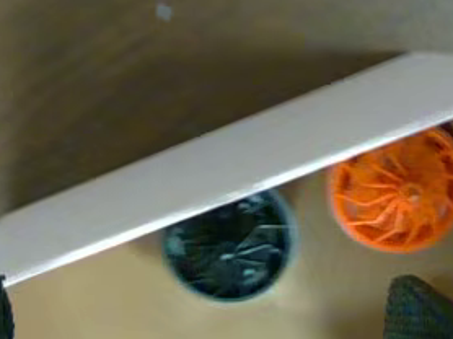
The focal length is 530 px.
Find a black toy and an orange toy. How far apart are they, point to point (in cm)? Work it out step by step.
Black toy: at (230, 242), depth ≈ 20.1 cm
Orange toy: at (401, 189), depth ≈ 19.5 cm
Gap in the image plane ≈ 6.6 cm
Depth gap = 20.1 − 19.5 = 0.6 cm
Straight-line distance = √(gap in the image plane² + depth gap²) = √(6.6² + 0.6²) = 6.6 cm
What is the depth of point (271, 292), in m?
0.23
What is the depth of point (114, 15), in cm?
21.8
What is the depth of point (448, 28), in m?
0.21
